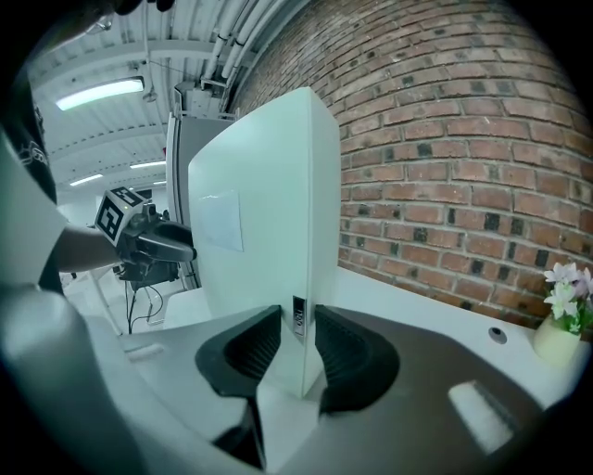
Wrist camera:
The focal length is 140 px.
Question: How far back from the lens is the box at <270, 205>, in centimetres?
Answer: Depth: 10.3 cm.

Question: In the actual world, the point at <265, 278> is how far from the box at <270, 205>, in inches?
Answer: Estimated: 2.4 in.

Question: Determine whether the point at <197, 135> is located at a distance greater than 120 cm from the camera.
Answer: Nope.

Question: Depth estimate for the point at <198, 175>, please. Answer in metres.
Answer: The point at <198, 175> sits about 0.151 m away.

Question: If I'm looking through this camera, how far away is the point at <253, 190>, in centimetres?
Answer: 10.8 cm from the camera.

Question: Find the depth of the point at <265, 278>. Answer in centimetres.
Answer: Somewhere near 11.5 cm.

